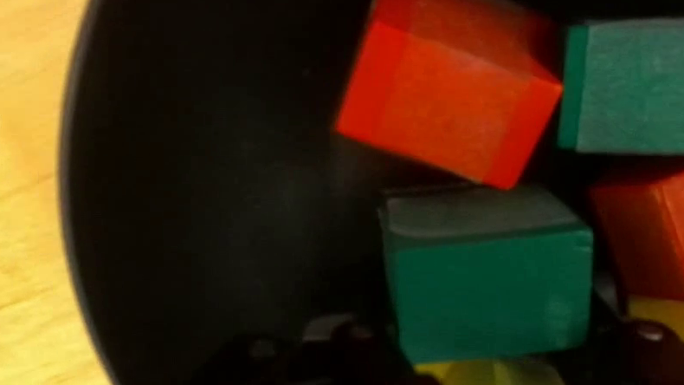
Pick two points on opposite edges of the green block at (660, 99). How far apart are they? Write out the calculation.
Actual size ~ 2.4 cm
Edge pixels: (659, 154), (662, 19)
Size in pixels = sqrt((662 - 659)**2 + (154 - 19)**2) = 135 px
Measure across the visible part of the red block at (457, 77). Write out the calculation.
Actual size ~ 3.8 cm
Edge pixels: (362, 44), (552, 110)
Size in pixels = sqrt((552 - 362)**2 + (110 - 44)**2) = 201 px
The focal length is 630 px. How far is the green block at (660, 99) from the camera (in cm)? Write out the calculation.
Distance from the camera = focal length * actual size / size in pixels = 630 * 2.4 / 135 = 11.2 cm
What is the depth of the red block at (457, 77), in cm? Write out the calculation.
Distance from the camera = focal length * actual size / size in pixels = 630 * 3.8 / 201 = 11.9 cm
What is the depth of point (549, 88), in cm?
11.8
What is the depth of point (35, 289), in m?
0.196
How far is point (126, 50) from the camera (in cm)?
12.2
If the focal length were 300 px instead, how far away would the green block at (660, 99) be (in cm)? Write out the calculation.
Distance from the camera = focal length * actual size / size in pixels = 300 * 2.4 / 135 = 5.3 cm
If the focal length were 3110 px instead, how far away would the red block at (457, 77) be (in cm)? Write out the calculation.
Distance from the camera = focal length * actual size / size in pixels = 3110 * 3.8 / 201 = 58.8 cm
